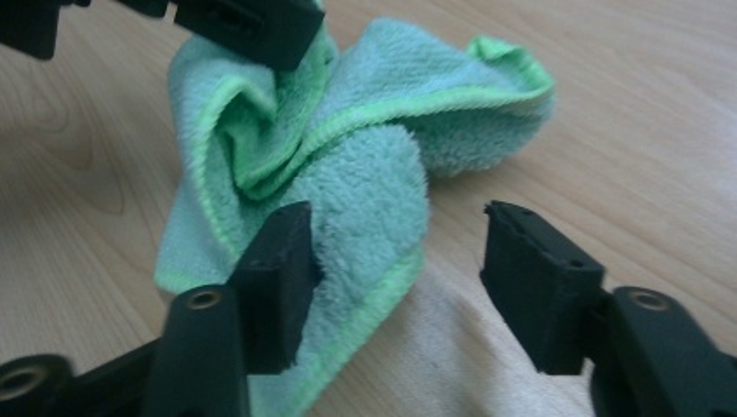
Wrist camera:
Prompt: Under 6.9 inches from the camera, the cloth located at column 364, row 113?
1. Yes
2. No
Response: 1. Yes

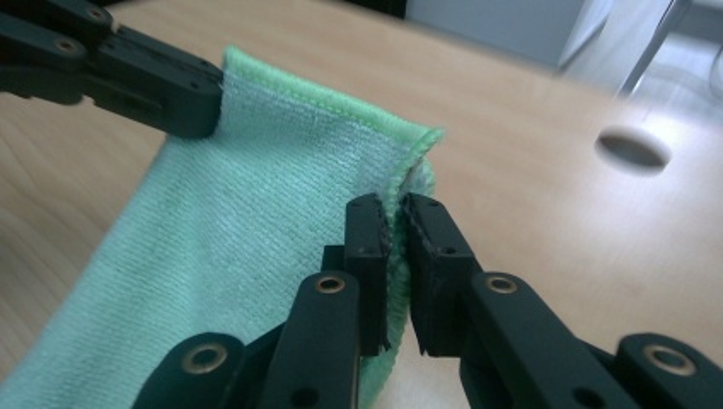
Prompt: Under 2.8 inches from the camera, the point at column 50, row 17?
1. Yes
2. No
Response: 2. No

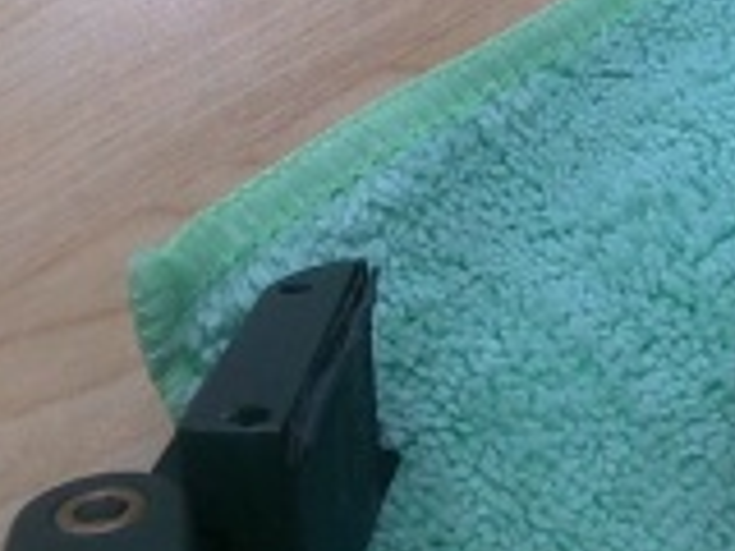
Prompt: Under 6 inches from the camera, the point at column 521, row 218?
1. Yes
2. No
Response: 1. Yes

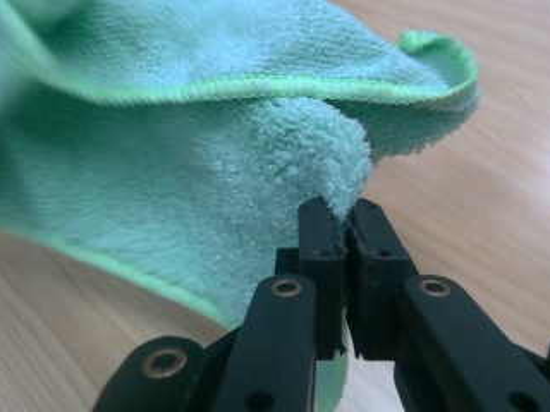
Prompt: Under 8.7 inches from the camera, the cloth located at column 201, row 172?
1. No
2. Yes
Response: 2. Yes

